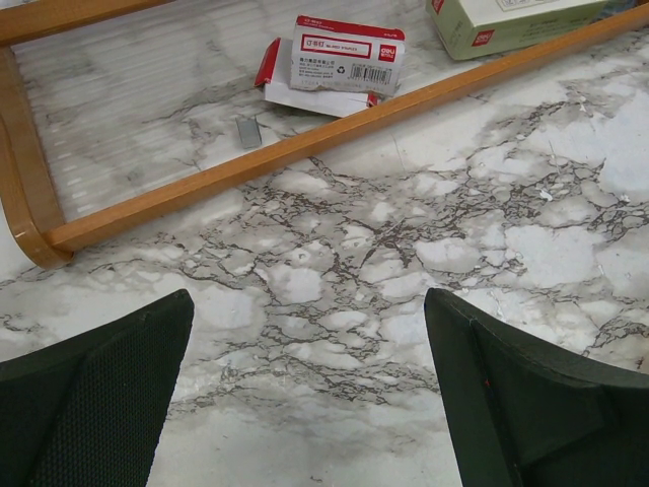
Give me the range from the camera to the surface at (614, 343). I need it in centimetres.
Roughly 22.8 cm.
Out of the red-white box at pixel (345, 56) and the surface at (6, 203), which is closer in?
The nearer one is the surface at (6, 203).
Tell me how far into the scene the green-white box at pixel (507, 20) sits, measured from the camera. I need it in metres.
Looks like 0.265 m.
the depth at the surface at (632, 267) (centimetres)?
Looks like 24.6 cm.
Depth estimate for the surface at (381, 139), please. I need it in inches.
Estimated at 10.6 in.
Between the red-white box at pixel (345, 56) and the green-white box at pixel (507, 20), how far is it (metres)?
About 0.119 m apart.
